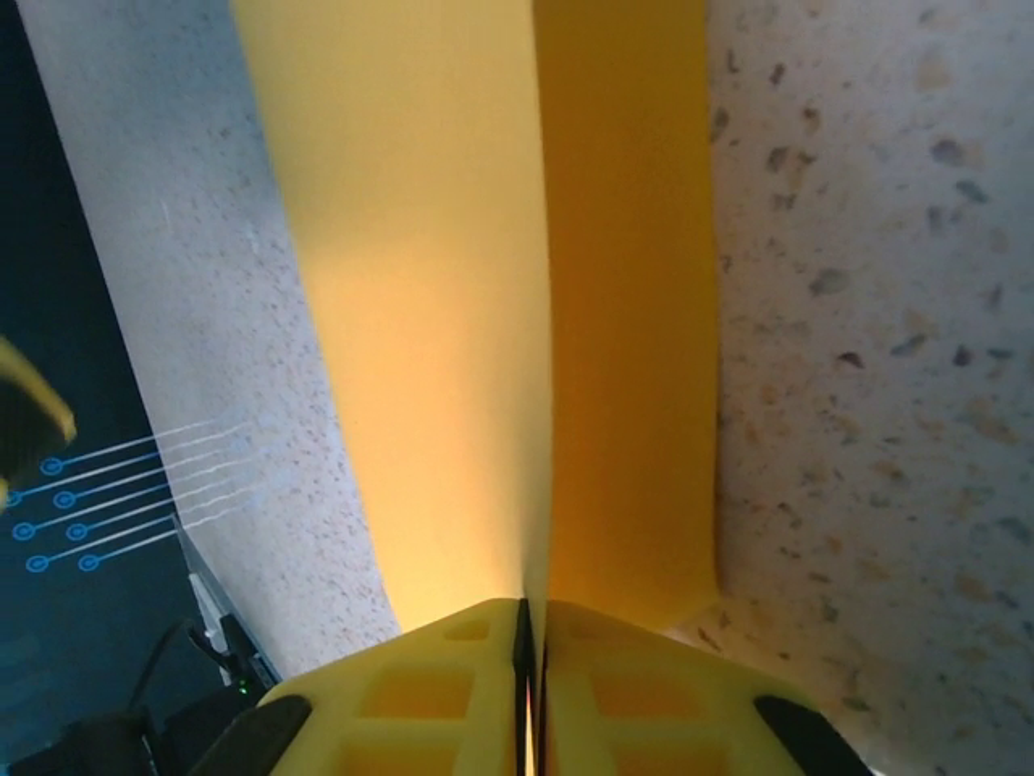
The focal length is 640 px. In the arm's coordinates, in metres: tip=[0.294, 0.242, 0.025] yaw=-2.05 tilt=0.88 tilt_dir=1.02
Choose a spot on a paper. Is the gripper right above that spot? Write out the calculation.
Paper: at (438, 325)
Where the gripper would land: (616, 575)
Gap right in the picture ≈ -0.036 m
Gap up in the picture ≈ 0.037 m
Picture right, in the arm's axes = (cos(yaw), sin(yaw)) = (cos(-2.05), sin(-2.05)) = (-0.461, -0.887)
Picture up, in the arm's axes = (-sin(yaw), cos(yaw)) = (0.887, -0.461)
Move = gap right × picture right + gap up × picture up = -0.036 × (-0.461, -0.887) + 0.037 × (0.887, -0.461) = (0.049, 0.015) m
New position = tip + move = (0.294, 0.242) + (0.049, 0.015) = (0.343, 0.257) m
Distance to move = √(0.049² + 0.015²) = 0.051 m
Lined up (within 0.02 m)? 0.051 ≥ 0.02, so no
